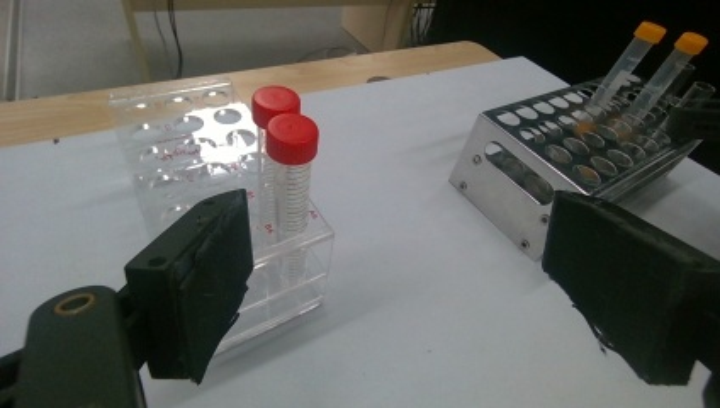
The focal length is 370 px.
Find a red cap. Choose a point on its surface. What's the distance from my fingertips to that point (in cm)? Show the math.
Where the fingertips would meet: at (393, 224), depth: about 11.2 cm
Red cap: at (292, 133), depth: about 14.3 cm
Ahead = object depth - fingertip depth = 14.3 - 11.2 = 3.1 cm
Right of the fingertips: about -3.6 cm
Down from the fingertips: about -3.4 cm
Distance = sqrt(ahead^2 + right^2 + down^2) = sqrt(3.1^2 + (-3.6)^2 + (-3.4)^2) = 5.8 cm
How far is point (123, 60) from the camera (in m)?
1.621
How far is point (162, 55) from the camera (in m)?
1.627
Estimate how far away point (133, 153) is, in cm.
20.2
